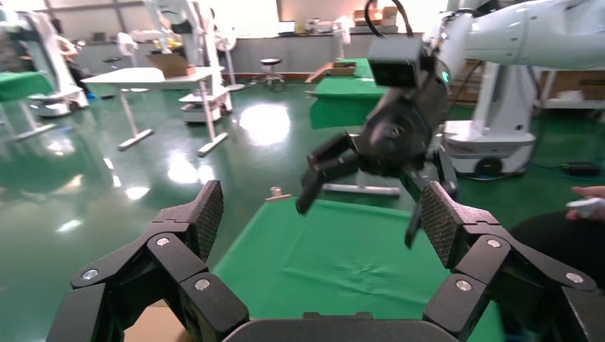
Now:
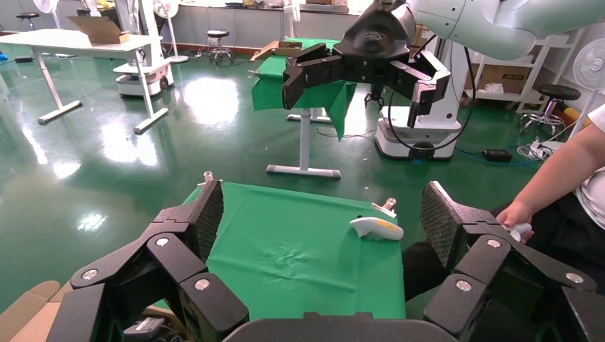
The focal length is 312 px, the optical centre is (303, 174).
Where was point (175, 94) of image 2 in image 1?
[233, 120]
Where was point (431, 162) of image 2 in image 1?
[501, 177]
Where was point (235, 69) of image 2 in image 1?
[286, 94]
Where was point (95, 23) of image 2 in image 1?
[167, 59]
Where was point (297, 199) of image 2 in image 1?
[366, 213]
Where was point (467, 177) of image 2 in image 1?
[545, 193]
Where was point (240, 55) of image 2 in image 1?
[292, 80]
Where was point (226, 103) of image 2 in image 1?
[278, 126]
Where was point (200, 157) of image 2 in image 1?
[257, 177]
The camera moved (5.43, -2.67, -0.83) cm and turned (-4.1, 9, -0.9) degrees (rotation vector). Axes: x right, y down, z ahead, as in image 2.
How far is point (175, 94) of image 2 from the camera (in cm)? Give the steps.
In image 1: (233, 120)
Lens distortion: small
Corrected for the turn = (233, 120) rotated by (4.1, -9, 0.9) degrees = (179, 92)
Parallax in x = 179 - 175 = 4 px, too small to triangulate
Depth by eye ≈ 347.5 cm
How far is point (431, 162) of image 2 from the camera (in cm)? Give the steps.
In image 1: (501, 177)
Lens distortion: small
Corrected for the turn = (501, 177) rotated by (4.1, -9, 0.9) degrees = (438, 158)
Parallax in x = 438 - 431 = 7 px, too small to triangulate
Depth by eye ≈ 253.7 cm
